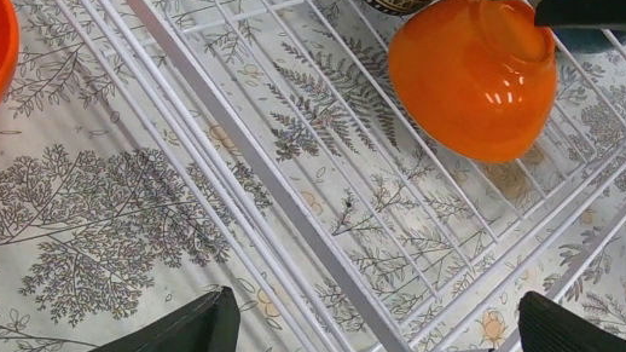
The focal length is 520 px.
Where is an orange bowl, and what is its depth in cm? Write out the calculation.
Pixel: (474, 71)
Opposite edges: (388, 66), (555, 87)
Size in pixels = √((555 - 388)² + (87 - 66)²) = 168 px
Physical size ≈ 10.4 cm
Distance = focal length × physical size / size in pixels = 520 × 10.4 / 168 = 32.2 cm
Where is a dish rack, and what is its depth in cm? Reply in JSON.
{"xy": [384, 237], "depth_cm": 30.6}
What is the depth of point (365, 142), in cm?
33.0
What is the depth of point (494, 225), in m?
0.349
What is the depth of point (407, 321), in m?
0.271
